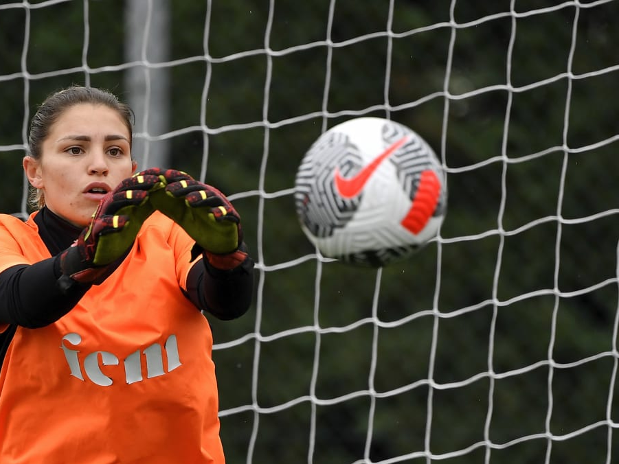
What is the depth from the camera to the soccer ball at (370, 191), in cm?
1438.8
